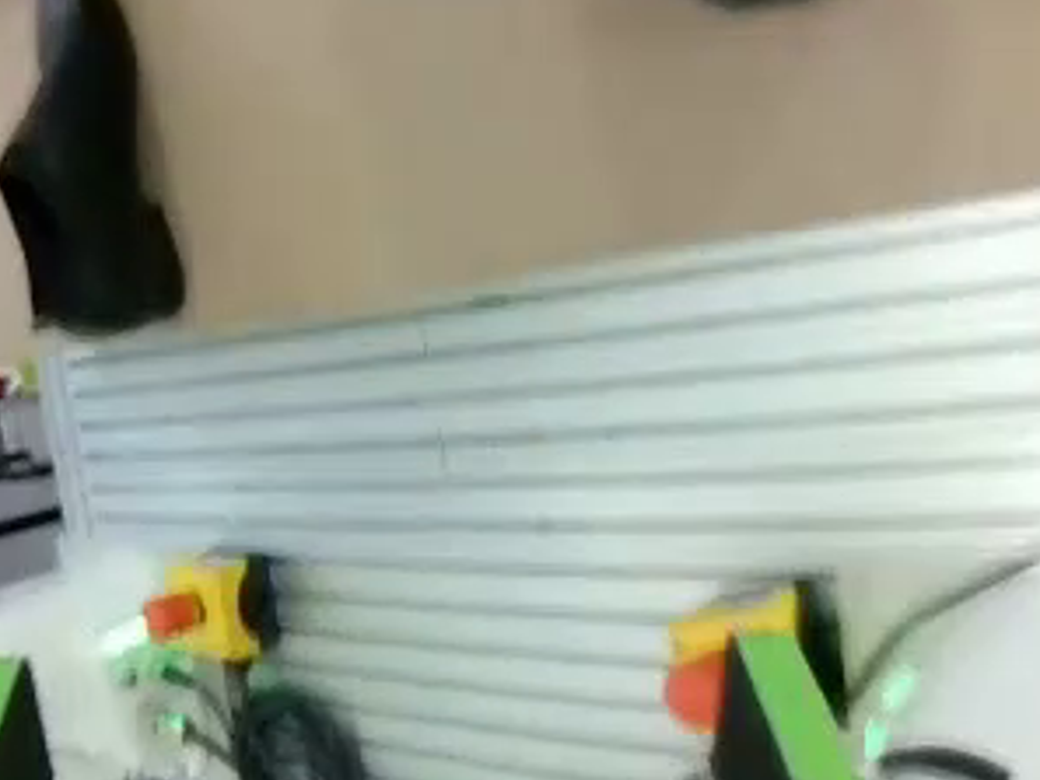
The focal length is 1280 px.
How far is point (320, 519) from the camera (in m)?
0.986
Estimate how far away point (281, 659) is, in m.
1.046
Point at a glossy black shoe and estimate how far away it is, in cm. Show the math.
Position in the image: (68, 180)
Edge pixels: (5, 156), (139, 127)
Size in the image = sqrt((139 - 5)^2 + (156 - 127)^2) = 137 px
Actual size: about 9.1 cm
Distance from the camera = focal length * actual size / size in the image = 1280 * 9.1 / 137 = 85.0 cm
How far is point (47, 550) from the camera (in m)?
2.833
